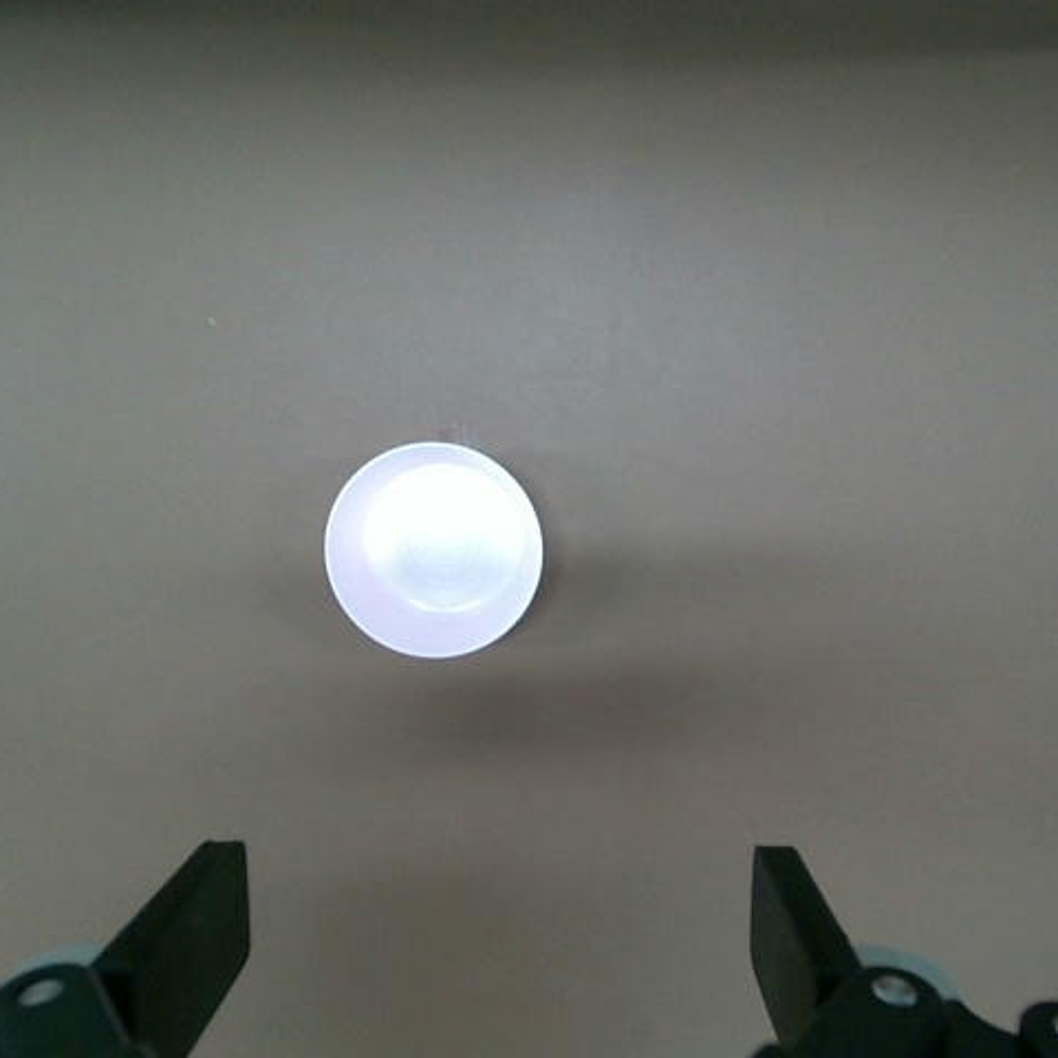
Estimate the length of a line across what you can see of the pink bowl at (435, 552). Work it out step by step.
Physical size ≈ 12.2 cm
Opposite edges: (325, 549), (543, 549)
Size in pixels = 543 − 325 = 218 px
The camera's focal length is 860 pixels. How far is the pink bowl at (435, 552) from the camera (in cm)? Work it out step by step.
Distance from the camera = focal length × physical size / size in pixels = 860 × 12.2 / 218 = 48.1 cm
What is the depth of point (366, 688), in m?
0.52
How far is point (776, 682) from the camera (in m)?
0.52
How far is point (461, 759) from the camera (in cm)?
52.5
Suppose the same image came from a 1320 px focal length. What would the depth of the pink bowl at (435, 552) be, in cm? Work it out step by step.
Distance from the camera = focal length × physical size / size in pixels = 1320 × 12.2 / 218 = 73.9 cm
